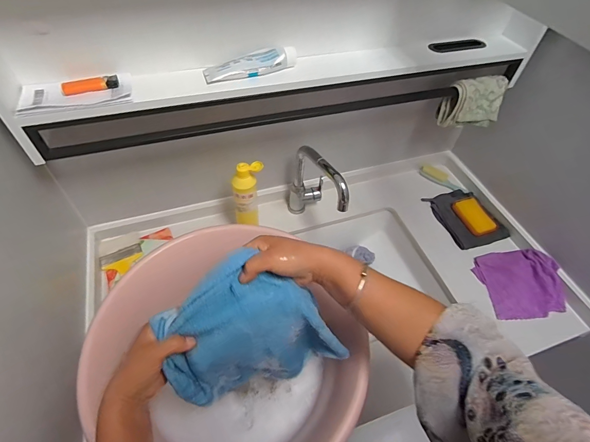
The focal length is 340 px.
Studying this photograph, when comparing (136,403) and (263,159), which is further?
(263,159)

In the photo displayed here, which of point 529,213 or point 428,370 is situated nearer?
point 428,370

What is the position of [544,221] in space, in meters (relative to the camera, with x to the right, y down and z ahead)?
(0.580, 0.002, 0.784)

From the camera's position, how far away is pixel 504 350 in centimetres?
37.1

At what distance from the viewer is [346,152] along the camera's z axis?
1.01 m

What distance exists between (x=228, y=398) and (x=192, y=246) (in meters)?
0.28

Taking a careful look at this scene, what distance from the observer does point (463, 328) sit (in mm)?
375

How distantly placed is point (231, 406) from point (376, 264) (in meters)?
0.55

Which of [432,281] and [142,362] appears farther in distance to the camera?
[432,281]

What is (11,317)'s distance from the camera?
463 mm

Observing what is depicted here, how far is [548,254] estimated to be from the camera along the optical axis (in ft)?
2.64

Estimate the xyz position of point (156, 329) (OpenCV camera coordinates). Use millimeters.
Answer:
(-169, 131, 409)

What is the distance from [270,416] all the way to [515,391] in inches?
15.93

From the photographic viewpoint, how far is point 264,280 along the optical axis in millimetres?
410

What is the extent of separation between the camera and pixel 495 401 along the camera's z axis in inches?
12.48

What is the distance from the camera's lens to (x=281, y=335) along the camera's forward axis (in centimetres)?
43.8

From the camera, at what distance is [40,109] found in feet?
1.62

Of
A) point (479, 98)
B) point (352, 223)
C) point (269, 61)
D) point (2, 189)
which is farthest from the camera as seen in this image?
point (352, 223)

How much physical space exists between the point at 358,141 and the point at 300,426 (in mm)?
741

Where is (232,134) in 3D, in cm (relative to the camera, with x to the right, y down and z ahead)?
(-16.4, -22.6, 88.5)

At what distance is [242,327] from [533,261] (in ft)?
2.46

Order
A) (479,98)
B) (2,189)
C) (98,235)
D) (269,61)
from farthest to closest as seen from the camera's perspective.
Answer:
1. (98,235)
2. (479,98)
3. (269,61)
4. (2,189)

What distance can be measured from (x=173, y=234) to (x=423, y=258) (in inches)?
25.49
